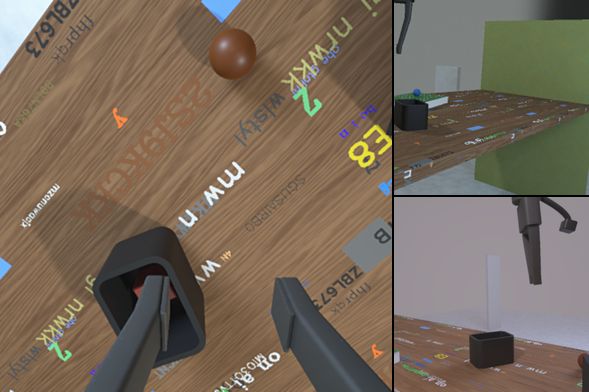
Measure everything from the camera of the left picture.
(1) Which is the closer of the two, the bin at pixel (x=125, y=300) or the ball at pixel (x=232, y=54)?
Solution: the ball
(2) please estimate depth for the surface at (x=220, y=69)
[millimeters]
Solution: 273 millimeters
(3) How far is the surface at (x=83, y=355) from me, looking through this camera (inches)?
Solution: 15.3 inches
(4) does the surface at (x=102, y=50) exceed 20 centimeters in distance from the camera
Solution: yes
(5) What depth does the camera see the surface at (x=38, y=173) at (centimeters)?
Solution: 32.8 centimeters
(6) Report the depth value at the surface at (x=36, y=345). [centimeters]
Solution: 38.4 centimeters
